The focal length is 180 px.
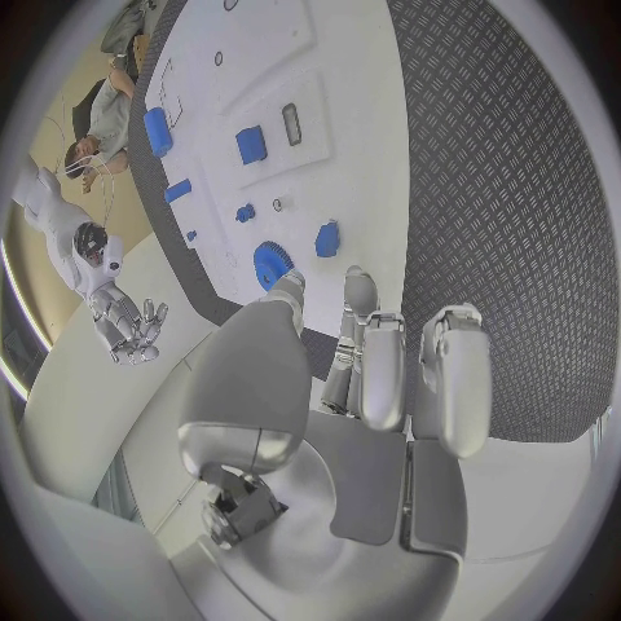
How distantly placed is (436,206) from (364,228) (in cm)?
5.3

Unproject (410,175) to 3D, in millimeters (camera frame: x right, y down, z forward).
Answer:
(62, -70, 89)

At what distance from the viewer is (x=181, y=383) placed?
1.05m

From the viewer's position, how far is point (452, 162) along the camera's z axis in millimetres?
70

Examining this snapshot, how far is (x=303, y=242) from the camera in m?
0.16

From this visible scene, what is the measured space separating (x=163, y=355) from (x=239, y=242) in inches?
54.35

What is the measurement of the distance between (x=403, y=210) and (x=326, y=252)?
59 millimetres

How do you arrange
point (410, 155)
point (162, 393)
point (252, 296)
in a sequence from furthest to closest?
point (162, 393), point (252, 296), point (410, 155)

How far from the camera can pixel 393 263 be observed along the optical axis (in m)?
0.12

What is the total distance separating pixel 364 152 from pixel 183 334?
163.0 cm

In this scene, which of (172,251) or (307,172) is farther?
(172,251)

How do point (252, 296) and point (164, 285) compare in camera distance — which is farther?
point (164, 285)

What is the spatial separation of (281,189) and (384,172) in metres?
0.09

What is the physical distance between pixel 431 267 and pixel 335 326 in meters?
0.11

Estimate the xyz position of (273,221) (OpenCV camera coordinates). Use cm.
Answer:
(-4.0, -7.2, 16.3)

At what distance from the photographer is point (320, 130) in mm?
91

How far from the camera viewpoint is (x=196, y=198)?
7.47 inches

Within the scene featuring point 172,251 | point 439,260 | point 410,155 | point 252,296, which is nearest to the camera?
point 410,155

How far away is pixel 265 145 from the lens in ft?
0.37

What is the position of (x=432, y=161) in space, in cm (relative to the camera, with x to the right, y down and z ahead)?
(7.2, -7.4, 7.6)

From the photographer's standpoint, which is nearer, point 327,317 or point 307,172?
point 307,172

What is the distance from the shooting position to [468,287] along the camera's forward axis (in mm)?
100

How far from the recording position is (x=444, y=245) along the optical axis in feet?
0.32
